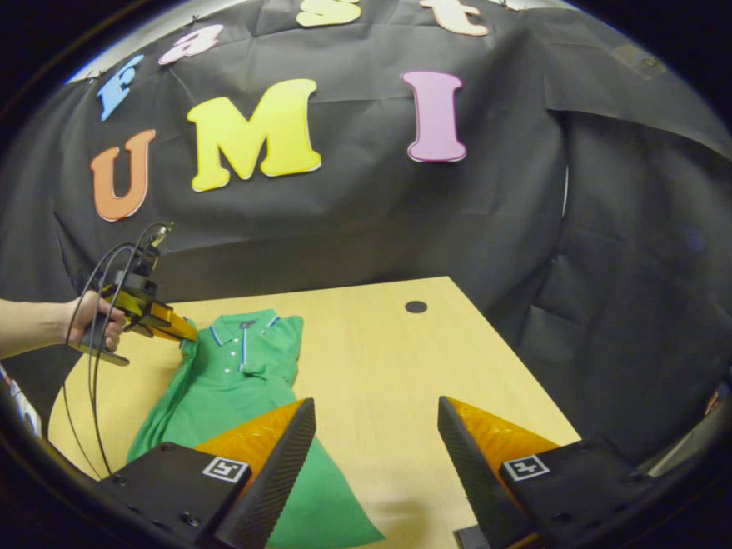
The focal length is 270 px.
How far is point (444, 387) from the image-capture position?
38.2 centimetres

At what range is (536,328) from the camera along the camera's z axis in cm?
77.3

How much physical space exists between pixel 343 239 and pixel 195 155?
1.630 feet

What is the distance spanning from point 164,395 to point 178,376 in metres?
0.057

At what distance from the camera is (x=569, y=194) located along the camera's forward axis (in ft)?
1.935

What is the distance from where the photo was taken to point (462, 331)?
51.8 centimetres

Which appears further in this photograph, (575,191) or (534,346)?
(534,346)

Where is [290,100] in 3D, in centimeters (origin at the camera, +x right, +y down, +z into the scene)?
(-19.0, -49.6, 51.1)

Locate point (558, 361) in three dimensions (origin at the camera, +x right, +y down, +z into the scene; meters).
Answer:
(0.637, 0.316, 0.670)

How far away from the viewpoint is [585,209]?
21.34 inches

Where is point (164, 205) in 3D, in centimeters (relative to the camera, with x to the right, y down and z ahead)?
(-56.2, -22.7, 56.4)

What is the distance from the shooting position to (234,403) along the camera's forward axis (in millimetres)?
352

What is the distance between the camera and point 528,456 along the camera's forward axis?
0.059 m

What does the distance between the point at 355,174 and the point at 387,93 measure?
0.265 meters

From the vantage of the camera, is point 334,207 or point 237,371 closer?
point 237,371

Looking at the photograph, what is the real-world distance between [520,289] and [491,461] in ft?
2.768

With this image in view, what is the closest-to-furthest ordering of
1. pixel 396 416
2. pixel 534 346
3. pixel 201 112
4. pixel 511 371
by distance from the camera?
pixel 396 416, pixel 511 371, pixel 201 112, pixel 534 346

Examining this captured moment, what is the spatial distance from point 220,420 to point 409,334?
1.323 ft

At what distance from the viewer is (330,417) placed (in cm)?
34.0

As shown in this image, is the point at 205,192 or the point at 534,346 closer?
the point at 205,192

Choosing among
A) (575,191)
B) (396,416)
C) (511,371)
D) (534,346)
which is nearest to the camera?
(396,416)

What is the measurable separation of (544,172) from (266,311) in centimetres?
87.5

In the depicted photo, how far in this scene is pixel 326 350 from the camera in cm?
49.5
